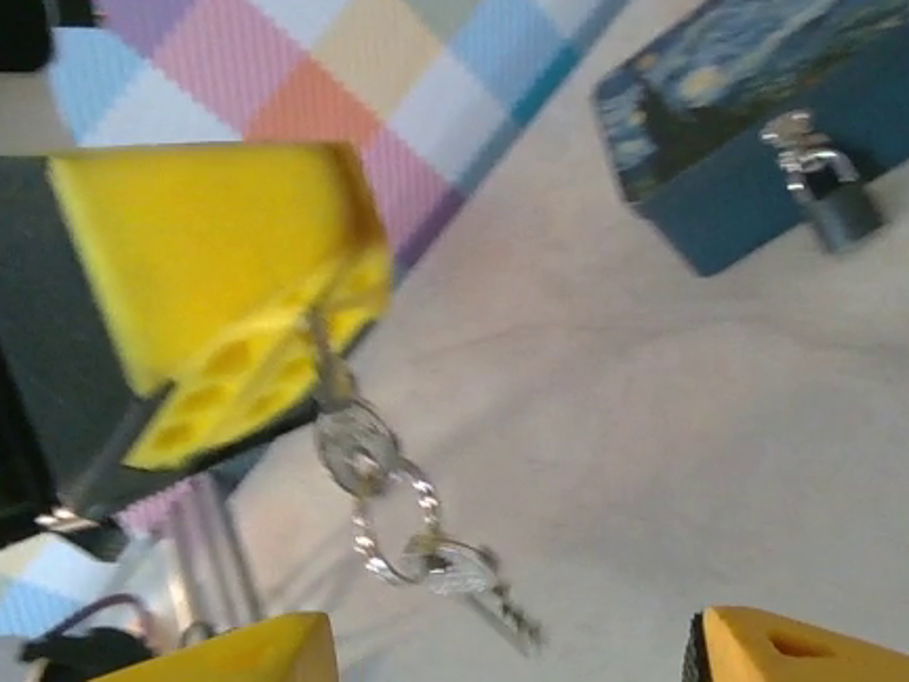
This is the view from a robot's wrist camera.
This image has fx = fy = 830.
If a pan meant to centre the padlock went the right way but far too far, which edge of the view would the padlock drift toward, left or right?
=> left
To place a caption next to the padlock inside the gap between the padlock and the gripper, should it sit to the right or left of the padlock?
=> left
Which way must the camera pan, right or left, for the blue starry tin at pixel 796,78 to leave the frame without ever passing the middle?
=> left
